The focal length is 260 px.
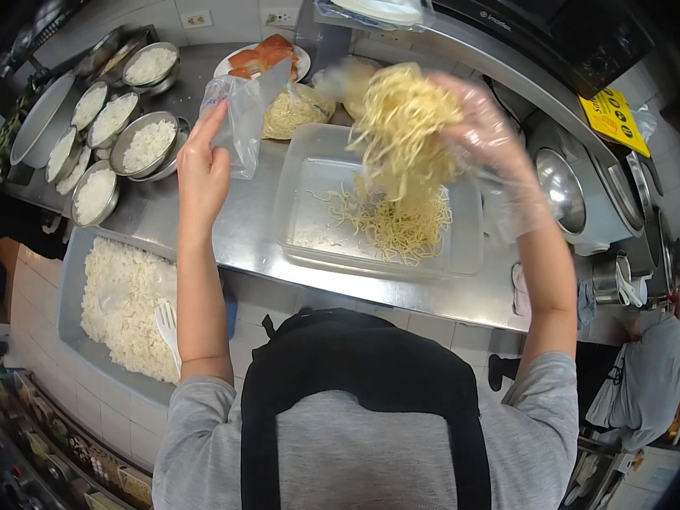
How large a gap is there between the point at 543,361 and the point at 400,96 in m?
0.300

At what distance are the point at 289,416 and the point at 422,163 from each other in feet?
0.923

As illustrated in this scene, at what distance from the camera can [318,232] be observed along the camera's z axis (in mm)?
494

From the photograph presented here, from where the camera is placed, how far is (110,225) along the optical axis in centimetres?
43.8

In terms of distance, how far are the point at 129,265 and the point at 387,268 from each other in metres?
0.711

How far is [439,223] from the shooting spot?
522 mm

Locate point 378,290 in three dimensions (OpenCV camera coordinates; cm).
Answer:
(7.2, 6.6, 48.6)

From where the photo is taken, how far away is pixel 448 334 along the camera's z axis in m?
1.276

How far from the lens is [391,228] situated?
50.1 cm

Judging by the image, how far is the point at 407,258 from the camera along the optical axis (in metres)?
0.500

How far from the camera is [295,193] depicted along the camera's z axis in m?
0.506

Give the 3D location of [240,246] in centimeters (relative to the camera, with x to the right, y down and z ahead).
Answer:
(-18.9, -1.7, 47.1)

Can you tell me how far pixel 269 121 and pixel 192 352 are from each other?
452 mm

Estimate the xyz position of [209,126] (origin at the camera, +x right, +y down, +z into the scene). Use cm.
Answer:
(-13.1, -13.2, 21.8)

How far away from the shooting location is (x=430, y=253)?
50.9 cm

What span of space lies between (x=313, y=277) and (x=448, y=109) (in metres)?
0.365

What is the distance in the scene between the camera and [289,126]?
47.6cm

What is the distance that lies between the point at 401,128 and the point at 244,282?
1152 mm
